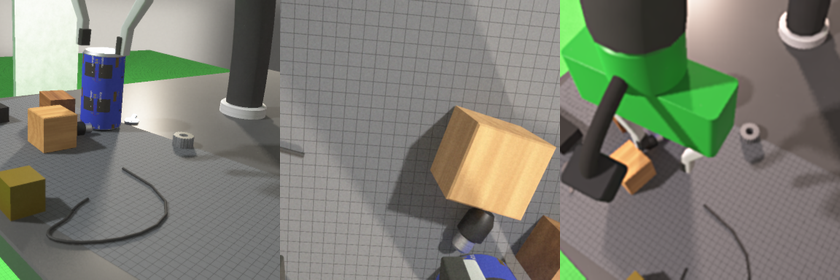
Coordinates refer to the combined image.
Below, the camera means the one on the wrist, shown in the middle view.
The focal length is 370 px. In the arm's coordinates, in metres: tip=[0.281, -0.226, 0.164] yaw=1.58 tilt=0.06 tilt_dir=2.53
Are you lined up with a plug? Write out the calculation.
Plug: at (473, 229)
Going straight down, the gripper lands at: (356, 141)
Offset right in the image ≈ 0.082 m
Offset up in the image ≈ -0.059 m
Image right, in the arm's axes = (cos(yaw), sin(yaw)) = (cos(1.58), sin(1.58)) = (-0.009, 1.000)
Image up, in the arm's axes = (-sin(yaw), cos(yaw)) = (-1.000, -0.009)
Move = offset right × image right + offset up × image up = 0.082 × (-0.009, 1.000) + (-0.059) × (-1.000, -0.009) = (0.058, 0.083) m
Goal = tip + move = (0.281, -0.226) + (0.058, 0.083) = (0.339, -0.143) m
Distance to move = √(0.058² + 0.083²) = 0.101 m
Lined up (within 0.02 m)? 0.101 ≥ 0.02, so no
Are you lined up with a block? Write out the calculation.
Block: at (490, 163)
Going straight down, the gripper lands at: (356, 141)
Offset right in the image ≈ 0.077 m
Offset up in the image ≈ 0.002 m
Image right, in the arm's axes = (cos(yaw), sin(yaw)) = (cos(1.58), sin(1.58)) = (-0.009, 1.000)
Image up, in the arm's axes = (-sin(yaw), cos(yaw)) = (-1.000, -0.009)
Move = offset right × image right + offset up × image up = 0.077 × (-0.009, 1.000) + 0.002 × (-1.000, -0.009) = (-0.003, 0.077) m
Goal = tip + move = (0.281, -0.226) + (-0.003, 0.077) = (0.278, -0.149) m
Distance to move = √((-0.003)² + 0.077²) = 0.077 m
Lined up (within 0.02 m)? 0.077 ≥ 0.02, so no
